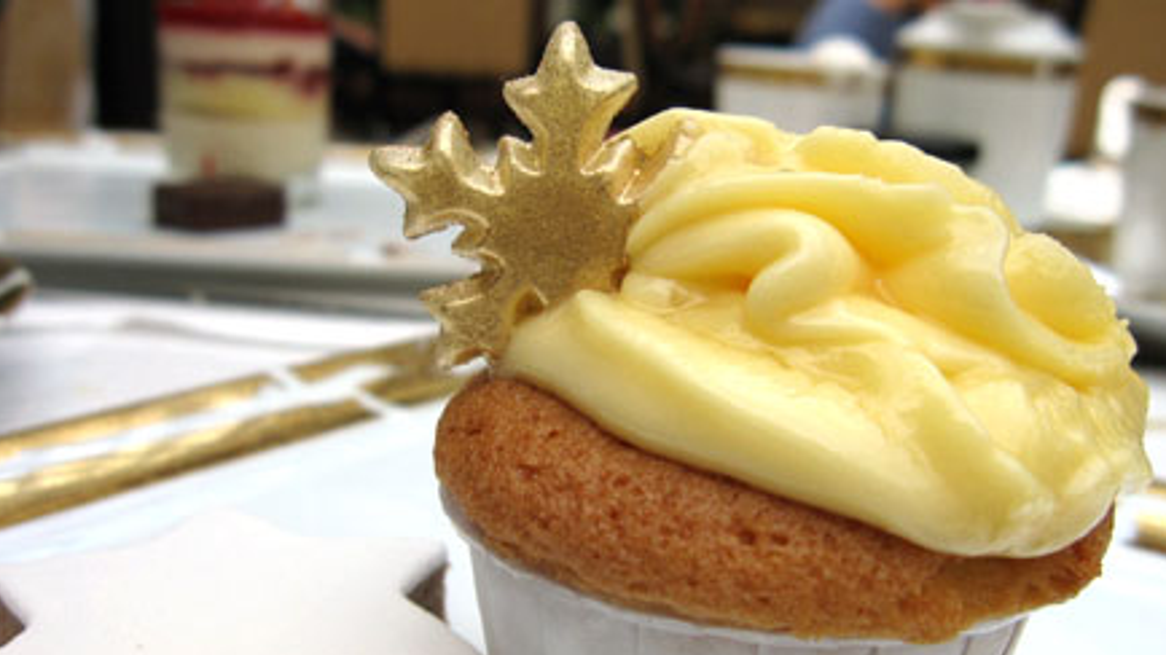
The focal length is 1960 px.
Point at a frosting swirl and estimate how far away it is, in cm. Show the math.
Pixel: (855, 342)
Opposite edges: (630, 261), (1140, 438)
Span in the image = √((1140 − 630)² + (438 − 261)²) = 540 px
Physical span ≈ 4.8 cm
Depth = focal length × physical span / span in the image = 1960 × 4.8 / 540 = 17.4 cm
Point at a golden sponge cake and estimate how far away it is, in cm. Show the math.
Pixel: (710, 535)
Opposite edges: (436, 460), (1070, 594)
Span in the image = √((1070 − 436)² + (594 − 460)²) = 648 px
Physical span ≈ 5.7 cm
Depth = focal length × physical span / span in the image = 1960 × 5.7 / 648 = 17.2 cm
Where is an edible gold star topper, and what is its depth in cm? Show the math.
Pixel: (525, 199)
Opposite edges: (441, 355), (597, 68)
Span in the image = √((597 − 441)² + (355 − 68)²) = 327 px
Physical span ≈ 3.1 cm
Depth = focal length × physical span / span in the image = 1960 × 3.1 / 327 = 18.6 cm
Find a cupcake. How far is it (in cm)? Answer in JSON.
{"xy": [753, 479], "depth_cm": 17.1}
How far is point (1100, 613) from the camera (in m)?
0.237
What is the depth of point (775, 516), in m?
0.171
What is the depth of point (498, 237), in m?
0.185
